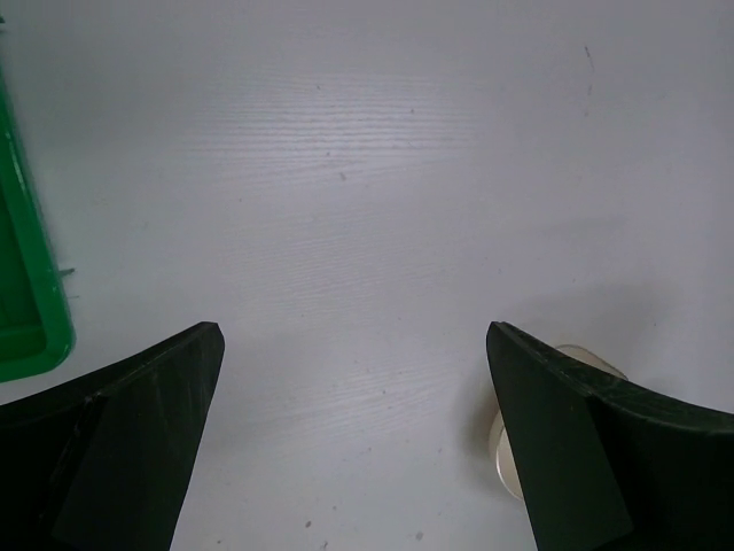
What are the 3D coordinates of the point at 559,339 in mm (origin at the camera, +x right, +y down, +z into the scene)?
(182, 55, 430)

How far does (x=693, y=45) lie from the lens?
0.436 metres

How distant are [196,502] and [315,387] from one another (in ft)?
0.405

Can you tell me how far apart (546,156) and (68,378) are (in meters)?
0.413

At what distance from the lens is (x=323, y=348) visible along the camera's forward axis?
0.355 m

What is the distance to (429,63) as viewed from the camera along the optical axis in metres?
0.350

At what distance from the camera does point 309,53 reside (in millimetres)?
320

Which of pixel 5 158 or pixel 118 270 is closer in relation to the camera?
pixel 5 158

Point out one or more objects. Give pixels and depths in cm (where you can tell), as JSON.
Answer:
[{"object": "bin", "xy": [25, 286]}, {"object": "bench", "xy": [367, 173], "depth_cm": 34.6}]

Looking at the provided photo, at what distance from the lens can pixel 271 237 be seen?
1.080 ft

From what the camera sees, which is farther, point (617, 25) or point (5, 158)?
point (617, 25)

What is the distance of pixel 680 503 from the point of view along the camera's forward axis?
61 mm

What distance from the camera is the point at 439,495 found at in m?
0.410

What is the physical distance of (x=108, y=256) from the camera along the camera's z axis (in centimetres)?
29.7

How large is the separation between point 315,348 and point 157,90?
8.33 inches

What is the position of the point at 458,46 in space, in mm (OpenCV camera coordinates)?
(70, -188, 356)

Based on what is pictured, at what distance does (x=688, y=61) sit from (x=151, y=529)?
1.850 feet

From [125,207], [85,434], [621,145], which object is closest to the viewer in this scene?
[85,434]
